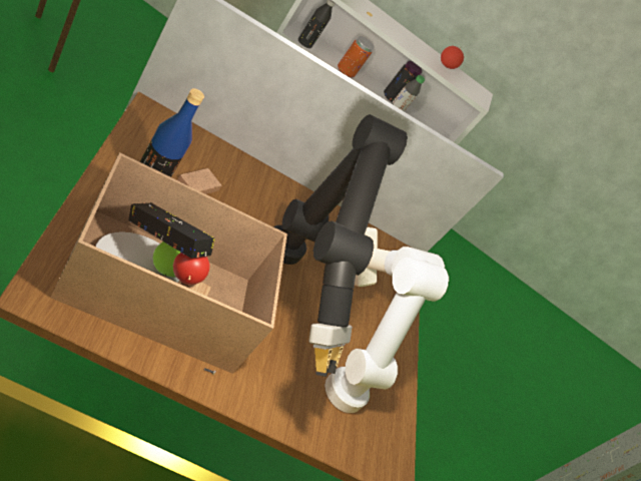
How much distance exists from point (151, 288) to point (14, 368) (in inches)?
43.90

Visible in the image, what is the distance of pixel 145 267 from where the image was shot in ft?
4.63

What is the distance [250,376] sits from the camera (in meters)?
1.40

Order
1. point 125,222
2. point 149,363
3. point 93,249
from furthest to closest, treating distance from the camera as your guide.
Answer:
point 125,222 > point 149,363 > point 93,249

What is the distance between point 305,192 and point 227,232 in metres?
0.47

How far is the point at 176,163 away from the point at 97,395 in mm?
1045

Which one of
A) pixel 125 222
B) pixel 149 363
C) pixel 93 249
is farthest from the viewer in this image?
pixel 125 222

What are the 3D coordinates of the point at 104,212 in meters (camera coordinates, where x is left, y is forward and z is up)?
(0.456, 1.453, 0.058)

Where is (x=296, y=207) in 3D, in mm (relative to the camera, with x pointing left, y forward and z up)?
(54, 1592, 74)

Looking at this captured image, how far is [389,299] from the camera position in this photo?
180.1cm

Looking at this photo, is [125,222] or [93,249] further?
[125,222]

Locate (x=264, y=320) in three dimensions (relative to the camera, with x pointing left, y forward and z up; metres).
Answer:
(0.106, 1.326, -0.152)

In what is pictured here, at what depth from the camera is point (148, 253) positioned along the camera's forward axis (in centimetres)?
144.7

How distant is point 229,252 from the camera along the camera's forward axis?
59.37 inches

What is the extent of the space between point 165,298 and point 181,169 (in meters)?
0.52

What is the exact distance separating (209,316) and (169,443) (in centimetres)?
111.6

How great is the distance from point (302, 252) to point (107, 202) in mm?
482

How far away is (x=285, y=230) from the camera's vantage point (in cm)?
164.3

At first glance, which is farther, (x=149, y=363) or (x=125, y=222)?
(x=125, y=222)

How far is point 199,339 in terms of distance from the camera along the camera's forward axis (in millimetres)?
1314

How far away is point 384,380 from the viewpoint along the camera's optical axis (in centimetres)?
142.2

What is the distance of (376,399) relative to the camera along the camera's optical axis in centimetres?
155.1
